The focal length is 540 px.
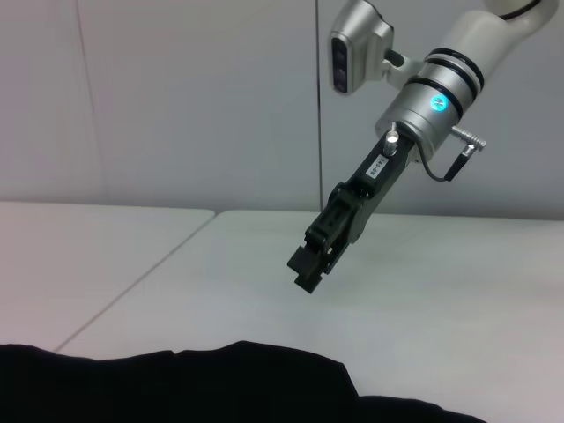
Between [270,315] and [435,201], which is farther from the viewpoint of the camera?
[435,201]

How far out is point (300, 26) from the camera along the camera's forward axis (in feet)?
2.540

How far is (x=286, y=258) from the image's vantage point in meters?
0.674

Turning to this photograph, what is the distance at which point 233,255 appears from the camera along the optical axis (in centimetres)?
69.2

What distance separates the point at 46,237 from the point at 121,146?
200 millimetres

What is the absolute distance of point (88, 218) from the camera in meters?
0.861

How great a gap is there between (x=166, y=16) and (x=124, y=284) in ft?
1.385

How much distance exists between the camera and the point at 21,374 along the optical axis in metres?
0.455

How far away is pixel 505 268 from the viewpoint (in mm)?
612

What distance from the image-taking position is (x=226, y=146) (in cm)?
86.1

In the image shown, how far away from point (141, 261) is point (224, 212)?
0.206m

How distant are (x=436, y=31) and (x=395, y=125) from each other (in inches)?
13.59

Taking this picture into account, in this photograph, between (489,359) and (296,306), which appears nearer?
(489,359)

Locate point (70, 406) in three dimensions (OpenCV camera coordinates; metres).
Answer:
(-0.157, 0.147, 0.414)

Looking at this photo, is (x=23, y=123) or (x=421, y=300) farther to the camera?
(x=23, y=123)

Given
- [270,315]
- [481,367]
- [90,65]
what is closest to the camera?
[481,367]

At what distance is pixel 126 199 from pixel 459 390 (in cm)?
67.4

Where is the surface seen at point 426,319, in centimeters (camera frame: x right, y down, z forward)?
(14.4, 10.0, 51.4)

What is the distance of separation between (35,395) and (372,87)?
0.582 meters

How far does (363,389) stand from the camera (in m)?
0.420

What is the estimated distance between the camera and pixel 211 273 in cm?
64.2

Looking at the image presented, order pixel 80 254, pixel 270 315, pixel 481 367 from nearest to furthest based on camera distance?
pixel 481 367
pixel 270 315
pixel 80 254

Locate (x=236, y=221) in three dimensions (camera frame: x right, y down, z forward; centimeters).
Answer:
(-6.0, 1.1, 81.6)
